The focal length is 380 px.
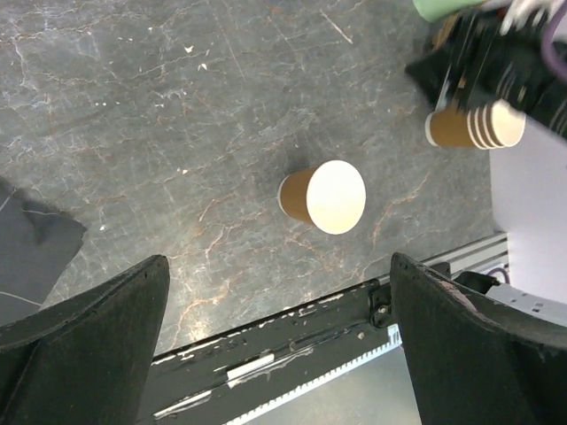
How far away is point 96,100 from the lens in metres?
0.400

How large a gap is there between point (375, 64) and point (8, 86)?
48.4 centimetres

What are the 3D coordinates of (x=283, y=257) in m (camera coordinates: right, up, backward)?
(-0.001, -0.062, -0.532)

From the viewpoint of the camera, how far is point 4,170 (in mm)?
363

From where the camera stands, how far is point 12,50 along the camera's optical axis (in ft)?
1.184

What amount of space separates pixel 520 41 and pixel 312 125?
10.73 inches

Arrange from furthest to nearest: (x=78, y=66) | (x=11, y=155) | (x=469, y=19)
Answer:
(x=78, y=66) → (x=11, y=155) → (x=469, y=19)

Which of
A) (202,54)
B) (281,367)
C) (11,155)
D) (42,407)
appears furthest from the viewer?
(281,367)

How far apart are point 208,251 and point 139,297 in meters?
0.363

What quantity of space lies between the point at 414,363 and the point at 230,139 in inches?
15.85

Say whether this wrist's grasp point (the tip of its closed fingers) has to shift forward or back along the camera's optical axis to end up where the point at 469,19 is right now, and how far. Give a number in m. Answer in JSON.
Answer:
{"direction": "forward", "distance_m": 0.186}

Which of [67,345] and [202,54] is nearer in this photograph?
[67,345]

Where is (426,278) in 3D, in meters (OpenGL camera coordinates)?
(0.042, -0.019, -0.112)

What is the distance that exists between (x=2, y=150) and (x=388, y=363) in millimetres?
622

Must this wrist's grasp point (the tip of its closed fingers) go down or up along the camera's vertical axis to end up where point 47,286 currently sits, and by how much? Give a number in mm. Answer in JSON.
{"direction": "down", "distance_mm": 51}

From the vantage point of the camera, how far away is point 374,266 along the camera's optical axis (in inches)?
24.55

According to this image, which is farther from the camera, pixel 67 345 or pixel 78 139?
pixel 78 139

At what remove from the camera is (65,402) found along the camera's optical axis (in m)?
0.077

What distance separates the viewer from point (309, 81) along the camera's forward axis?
21.17 inches

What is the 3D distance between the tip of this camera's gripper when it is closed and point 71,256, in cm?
29.7

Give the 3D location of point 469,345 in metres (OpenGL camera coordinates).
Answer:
(0.041, -0.030, -0.084)

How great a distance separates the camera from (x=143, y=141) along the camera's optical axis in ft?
1.402

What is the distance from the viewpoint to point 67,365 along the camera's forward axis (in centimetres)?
7.8

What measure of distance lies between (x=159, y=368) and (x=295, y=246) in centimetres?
23.3

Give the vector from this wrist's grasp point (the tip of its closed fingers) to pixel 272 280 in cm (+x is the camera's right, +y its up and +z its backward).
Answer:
(-1.3, -7.4, -37.6)

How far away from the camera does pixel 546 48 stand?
313 millimetres

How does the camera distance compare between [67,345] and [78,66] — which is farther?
[78,66]
